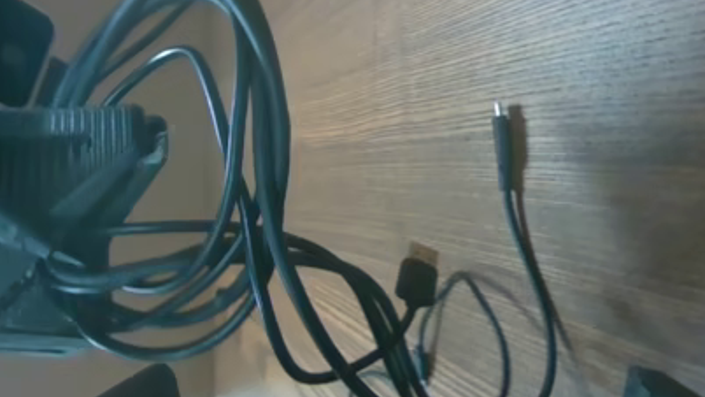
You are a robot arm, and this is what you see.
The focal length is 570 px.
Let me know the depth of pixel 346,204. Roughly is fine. 44 centimetres
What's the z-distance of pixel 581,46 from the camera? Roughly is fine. 21 centimetres
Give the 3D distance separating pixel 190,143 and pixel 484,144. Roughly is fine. 73 centimetres
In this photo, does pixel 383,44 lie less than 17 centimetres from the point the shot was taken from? no
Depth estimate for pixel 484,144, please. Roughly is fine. 28 centimetres
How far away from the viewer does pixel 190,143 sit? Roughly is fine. 93 centimetres
